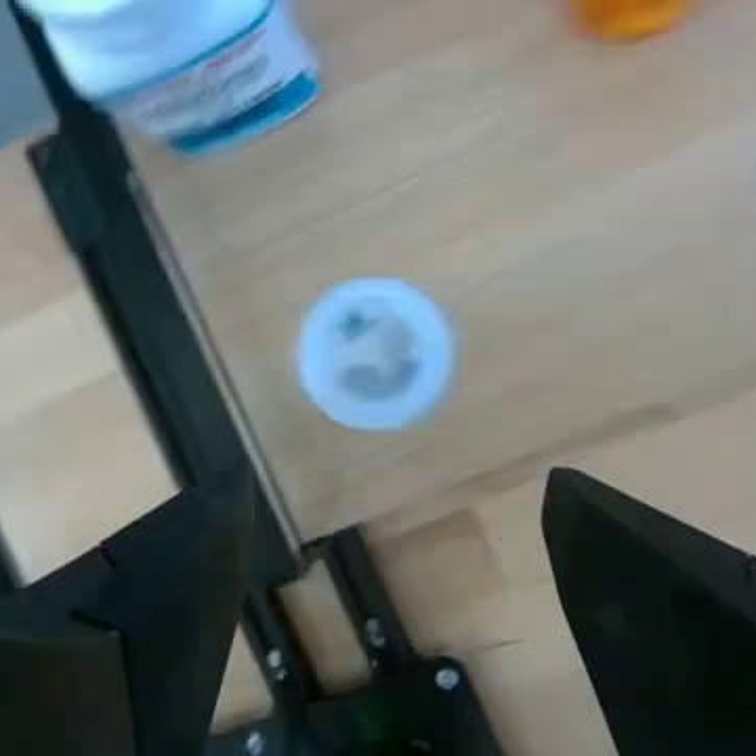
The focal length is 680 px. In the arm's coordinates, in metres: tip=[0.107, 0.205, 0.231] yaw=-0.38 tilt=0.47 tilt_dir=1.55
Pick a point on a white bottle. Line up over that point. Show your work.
White bottle: pixel (196, 66)
Spot straight below the gripper: (429, 477)
Offset right in the picture ≈ -0.042 m
Offset up in the picture ≈ 0.086 m
Picture right, in the arm's axes = (cos(yaw), sin(yaw)) = (cos(-0.38), sin(-0.38)) = (0.929, -0.371)
Picture up, in the arm's axes = (-sin(yaw), cos(yaw)) = (0.371, 0.929)
Move = offset right × picture right + offset up × picture up = -0.042 × (0.929, -0.371) + 0.086 × (0.371, 0.929) = (-0.007, 0.095) m
Target = tip + move = (0.107, 0.205) + (-0.007, 0.095) = (0.100, 0.300) m
Distance to move = √((-0.007)² + 0.095²) = 0.095 m
Lined up already (within 0.02 m)? 0.095 ≥ 0.02, so no
